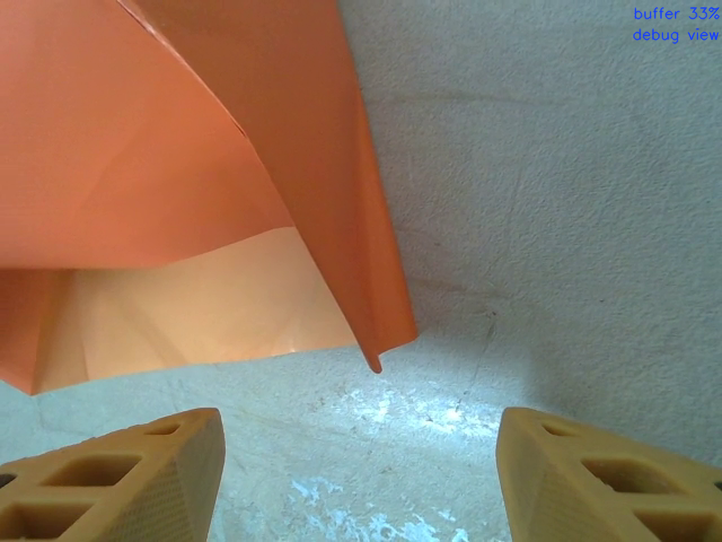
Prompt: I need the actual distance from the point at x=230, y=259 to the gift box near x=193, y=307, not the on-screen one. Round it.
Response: 3 centimeters

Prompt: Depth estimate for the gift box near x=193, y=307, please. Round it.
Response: 16 centimeters

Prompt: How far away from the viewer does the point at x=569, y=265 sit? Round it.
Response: 9 centimeters

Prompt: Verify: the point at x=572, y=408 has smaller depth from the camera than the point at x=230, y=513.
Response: yes

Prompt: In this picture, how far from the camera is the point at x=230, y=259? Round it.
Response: 14 centimeters

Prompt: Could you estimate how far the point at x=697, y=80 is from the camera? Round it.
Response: 8 centimeters

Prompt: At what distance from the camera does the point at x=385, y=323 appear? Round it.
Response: 11 centimeters

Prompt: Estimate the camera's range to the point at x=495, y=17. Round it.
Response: 9 centimeters

